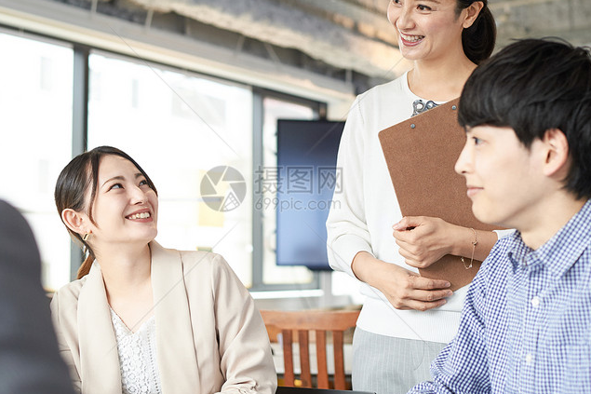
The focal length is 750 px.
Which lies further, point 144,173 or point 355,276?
point 144,173

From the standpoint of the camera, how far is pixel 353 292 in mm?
4998

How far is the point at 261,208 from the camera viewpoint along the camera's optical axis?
1.69 metres

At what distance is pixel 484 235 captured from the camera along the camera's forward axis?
1.33m

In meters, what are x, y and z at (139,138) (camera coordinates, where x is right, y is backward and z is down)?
(-0.38, -1.79, -0.14)

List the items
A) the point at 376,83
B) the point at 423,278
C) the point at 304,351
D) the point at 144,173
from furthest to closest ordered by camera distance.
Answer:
the point at 376,83 → the point at 304,351 → the point at 144,173 → the point at 423,278

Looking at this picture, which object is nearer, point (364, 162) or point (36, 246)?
point (36, 246)

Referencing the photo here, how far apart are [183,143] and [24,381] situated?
52.5 inches

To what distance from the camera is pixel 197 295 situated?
1.62m

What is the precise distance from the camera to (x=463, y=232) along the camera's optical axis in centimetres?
131

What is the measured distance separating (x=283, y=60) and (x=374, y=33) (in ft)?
3.12

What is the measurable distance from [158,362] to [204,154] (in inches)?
18.1

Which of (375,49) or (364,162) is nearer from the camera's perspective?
(364,162)

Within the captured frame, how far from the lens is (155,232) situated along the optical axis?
1737 mm

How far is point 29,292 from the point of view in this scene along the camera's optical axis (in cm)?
38

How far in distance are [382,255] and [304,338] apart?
93 cm

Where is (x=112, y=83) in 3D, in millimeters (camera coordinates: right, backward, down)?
(-487, -1963, -301)

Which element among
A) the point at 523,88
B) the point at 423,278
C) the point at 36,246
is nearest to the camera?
the point at 36,246

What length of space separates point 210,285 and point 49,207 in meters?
2.01

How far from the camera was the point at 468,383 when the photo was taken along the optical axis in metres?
1.07

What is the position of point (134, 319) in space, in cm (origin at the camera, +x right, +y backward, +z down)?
(-36, -167, 28)

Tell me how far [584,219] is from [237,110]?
993 millimetres

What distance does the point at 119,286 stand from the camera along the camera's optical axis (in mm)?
1723
